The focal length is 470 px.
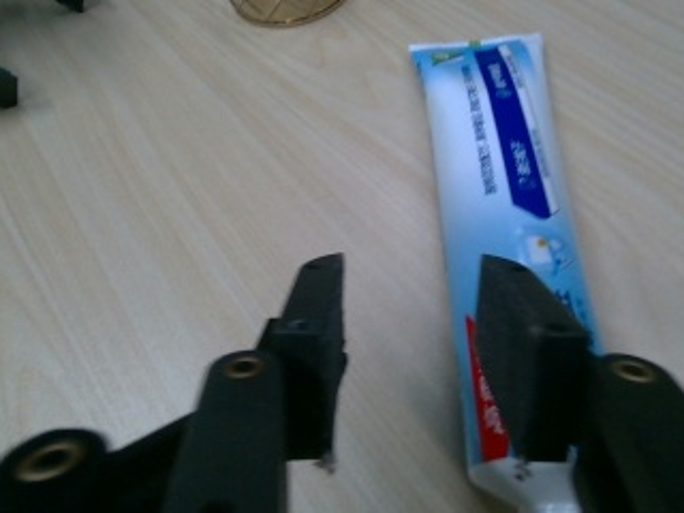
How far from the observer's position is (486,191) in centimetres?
15.0

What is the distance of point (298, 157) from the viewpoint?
0.650 ft

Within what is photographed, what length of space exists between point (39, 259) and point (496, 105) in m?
0.189

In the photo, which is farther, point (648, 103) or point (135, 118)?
point (135, 118)

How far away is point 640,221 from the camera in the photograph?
0.158 m

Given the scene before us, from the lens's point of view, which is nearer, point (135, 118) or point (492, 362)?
point (492, 362)

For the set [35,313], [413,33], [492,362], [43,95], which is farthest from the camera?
[43,95]

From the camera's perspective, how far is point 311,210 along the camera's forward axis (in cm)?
18.3

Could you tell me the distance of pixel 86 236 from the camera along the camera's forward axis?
0.195 m

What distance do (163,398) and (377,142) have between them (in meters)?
0.127

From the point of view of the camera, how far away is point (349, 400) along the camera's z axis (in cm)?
14.4

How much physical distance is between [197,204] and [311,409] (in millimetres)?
140

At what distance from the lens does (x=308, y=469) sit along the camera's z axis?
0.136 m

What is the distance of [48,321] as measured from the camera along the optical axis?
177mm

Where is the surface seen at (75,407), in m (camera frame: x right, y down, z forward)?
(-0.088, 0.050, 0.158)

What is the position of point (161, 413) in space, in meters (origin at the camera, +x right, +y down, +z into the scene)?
(-0.058, 0.051, 0.152)

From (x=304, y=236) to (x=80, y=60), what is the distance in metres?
0.184

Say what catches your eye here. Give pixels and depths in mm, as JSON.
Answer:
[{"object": "tube", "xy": [509, 182], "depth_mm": 148}]
